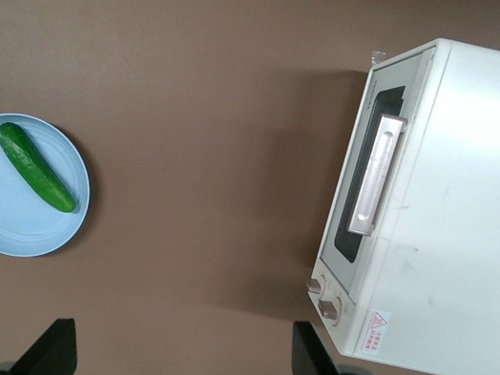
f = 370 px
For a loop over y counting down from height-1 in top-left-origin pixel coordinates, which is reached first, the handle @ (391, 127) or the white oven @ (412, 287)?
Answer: the white oven
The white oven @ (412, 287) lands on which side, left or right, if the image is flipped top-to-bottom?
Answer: right
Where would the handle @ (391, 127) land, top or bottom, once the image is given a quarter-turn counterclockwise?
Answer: top
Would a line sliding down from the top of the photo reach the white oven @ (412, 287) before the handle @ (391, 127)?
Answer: no
